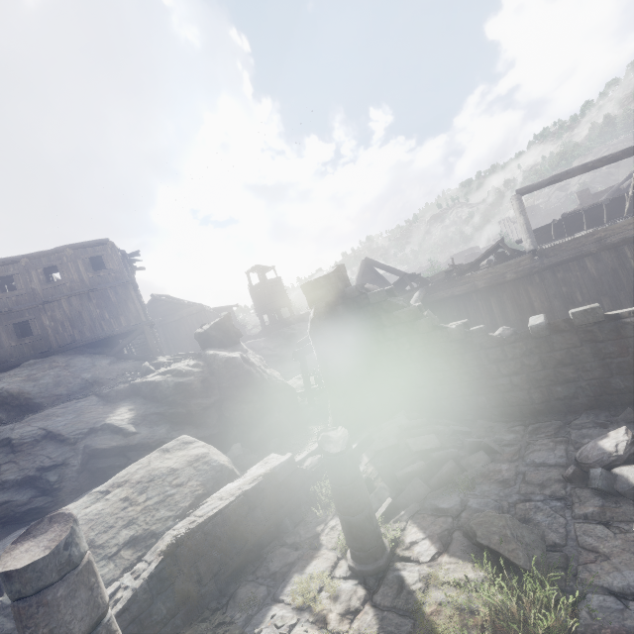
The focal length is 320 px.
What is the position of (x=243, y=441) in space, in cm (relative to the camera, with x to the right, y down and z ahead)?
(-335, 564, 1438)

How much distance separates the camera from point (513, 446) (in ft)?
23.6

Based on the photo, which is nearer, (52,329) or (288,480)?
(288,480)

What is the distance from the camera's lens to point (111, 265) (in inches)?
778

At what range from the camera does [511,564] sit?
4387mm

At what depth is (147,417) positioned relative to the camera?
42.8ft

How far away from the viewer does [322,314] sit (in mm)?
10242

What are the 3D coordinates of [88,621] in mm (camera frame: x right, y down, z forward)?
(-1773, 2365, 2461)

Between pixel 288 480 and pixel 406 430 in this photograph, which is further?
pixel 406 430

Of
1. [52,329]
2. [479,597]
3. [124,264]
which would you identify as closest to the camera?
[479,597]

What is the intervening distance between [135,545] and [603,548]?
8477mm

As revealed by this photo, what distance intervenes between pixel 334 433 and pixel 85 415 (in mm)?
11648

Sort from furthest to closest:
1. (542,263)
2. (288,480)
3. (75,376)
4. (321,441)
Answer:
(75,376) > (542,263) > (288,480) > (321,441)

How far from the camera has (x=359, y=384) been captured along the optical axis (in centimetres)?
1059

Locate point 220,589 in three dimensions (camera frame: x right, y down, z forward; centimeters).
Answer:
(-177, 499, 579)

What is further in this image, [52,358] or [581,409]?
[52,358]

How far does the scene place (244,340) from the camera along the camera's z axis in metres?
34.7

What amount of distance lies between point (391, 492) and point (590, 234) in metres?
11.8

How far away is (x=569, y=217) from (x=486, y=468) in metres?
17.0

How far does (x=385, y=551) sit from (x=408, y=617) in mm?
1057

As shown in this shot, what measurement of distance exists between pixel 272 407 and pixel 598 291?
14.1 meters

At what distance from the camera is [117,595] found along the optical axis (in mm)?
4965

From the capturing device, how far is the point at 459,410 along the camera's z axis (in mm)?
9188
